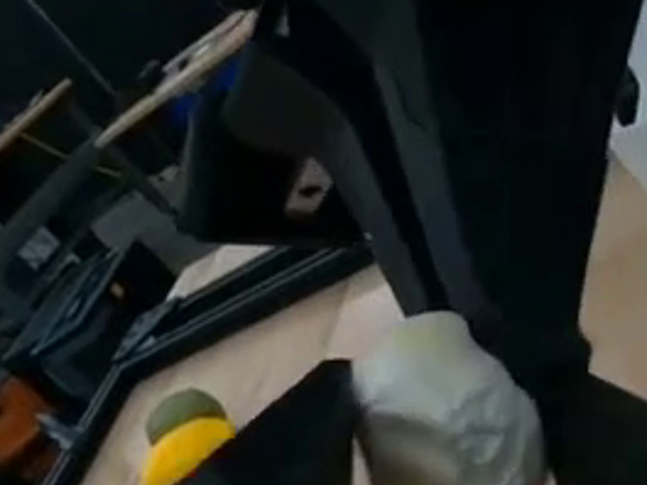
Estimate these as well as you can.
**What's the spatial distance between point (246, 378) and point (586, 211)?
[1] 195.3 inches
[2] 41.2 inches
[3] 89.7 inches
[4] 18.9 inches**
[4] 18.9 inches

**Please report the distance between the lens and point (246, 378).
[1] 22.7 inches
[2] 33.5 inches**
[1] 22.7 inches

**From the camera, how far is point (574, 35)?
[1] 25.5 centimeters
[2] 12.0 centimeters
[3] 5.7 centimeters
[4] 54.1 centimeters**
[2] 12.0 centimeters

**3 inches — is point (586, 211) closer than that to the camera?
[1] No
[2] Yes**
[1] No

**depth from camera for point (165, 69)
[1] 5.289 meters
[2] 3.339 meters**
[2] 3.339 meters

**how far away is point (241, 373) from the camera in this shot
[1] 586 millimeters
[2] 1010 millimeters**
[1] 586 millimeters

